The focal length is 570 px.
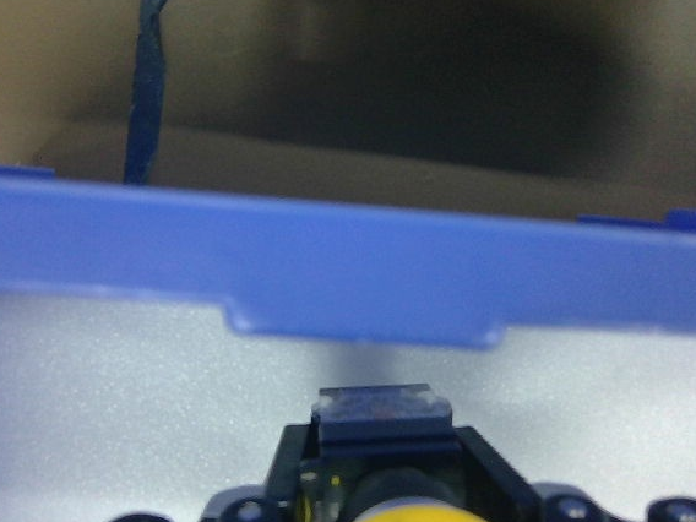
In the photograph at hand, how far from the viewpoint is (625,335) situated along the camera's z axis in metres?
0.193

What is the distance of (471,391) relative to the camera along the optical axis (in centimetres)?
19.0

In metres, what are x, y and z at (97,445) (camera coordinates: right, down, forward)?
(-0.079, 0.058, 0.180)

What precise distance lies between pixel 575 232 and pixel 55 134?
0.181 metres

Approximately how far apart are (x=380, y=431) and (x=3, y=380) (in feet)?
0.389

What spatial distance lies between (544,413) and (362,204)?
94mm

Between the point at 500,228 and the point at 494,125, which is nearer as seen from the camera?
the point at 500,228

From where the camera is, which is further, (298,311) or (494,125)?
(494,125)

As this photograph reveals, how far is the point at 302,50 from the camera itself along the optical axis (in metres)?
0.192

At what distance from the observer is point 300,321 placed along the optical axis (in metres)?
0.062

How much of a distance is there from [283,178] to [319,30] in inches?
2.02

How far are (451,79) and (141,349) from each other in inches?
5.39

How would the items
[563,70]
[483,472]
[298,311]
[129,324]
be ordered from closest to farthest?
[298,311]
[483,472]
[129,324]
[563,70]

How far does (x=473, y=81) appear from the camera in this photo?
0.647 ft

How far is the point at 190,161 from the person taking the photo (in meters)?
0.194

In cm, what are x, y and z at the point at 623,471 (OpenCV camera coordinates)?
(9.4, 7.2, 19.6)

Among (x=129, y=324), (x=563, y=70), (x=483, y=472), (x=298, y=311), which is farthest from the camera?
(x=563, y=70)

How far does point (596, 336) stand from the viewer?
0.192 metres

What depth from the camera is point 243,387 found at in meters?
0.183

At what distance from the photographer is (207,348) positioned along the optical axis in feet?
0.595

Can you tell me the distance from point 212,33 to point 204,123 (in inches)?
1.17

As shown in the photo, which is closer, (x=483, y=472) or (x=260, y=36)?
(x=483, y=472)

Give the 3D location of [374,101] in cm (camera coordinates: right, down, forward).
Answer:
(0.9, -5.5, 19.6)
